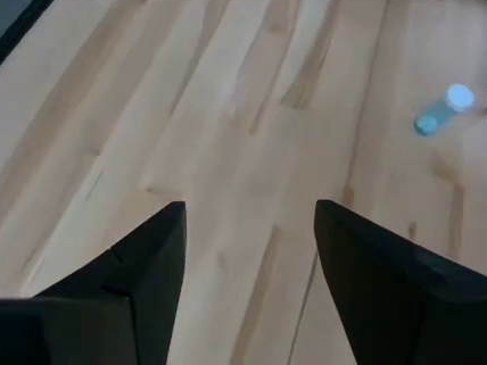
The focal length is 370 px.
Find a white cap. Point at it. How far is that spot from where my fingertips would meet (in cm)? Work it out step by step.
Where the fingertips would meet: at (259, 223), depth ≈ 10.9 cm
White cap: at (460, 97), depth ≈ 34.7 cm
Ahead = object depth - fingertip depth = 34.7 - 10.9 = 23.8 cm
Right of the fingertips ≈ 21.3 cm
Down from the fingertips ≈ -7.8 cm
Straight-line distance = √(ahead² + right² + down²) = √(23.8² + 21.3² + (-7.8)²) = 32.9 cm
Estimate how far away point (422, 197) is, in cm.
36.7
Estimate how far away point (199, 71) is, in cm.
40.4
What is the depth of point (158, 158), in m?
0.36
